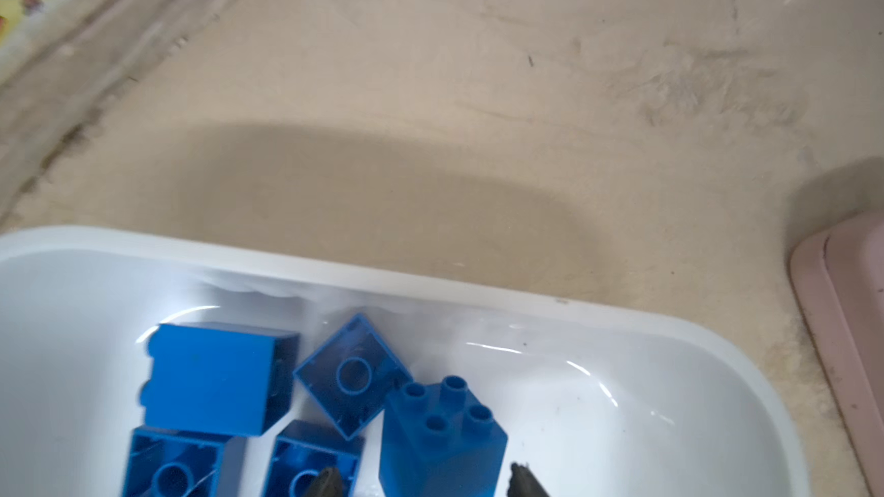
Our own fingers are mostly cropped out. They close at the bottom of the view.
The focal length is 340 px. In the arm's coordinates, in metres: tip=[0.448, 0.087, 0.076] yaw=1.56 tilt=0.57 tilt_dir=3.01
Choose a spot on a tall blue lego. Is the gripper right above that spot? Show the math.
Tall blue lego: at (442, 461)
Going straight down, the gripper lands at: (426, 488)
Error right in the image ≈ 0.005 m
Error up in the image ≈ 0.007 m
Image right, in the arm's axes = (cos(yaw), sin(yaw)) = (cos(1.56), sin(1.56)) = (0.011, 1.000)
Image up, in the arm's axes = (-sin(yaw), cos(yaw)) = (-1.000, 0.011)
Move = error right · image right + error up · image up = 0.005 · (0.011, 1.000) + 0.007 · (-1.000, 0.011) = (-0.007, 0.005) m
Goal = tip + move = (0.448, 0.087) + (-0.007, 0.005) = (0.441, 0.092) m
Distance to move = √((-0.007)² + 0.005²) = 0.009 m
Lined up (within 0.02 m)? 0.009 < 0.02, so yes
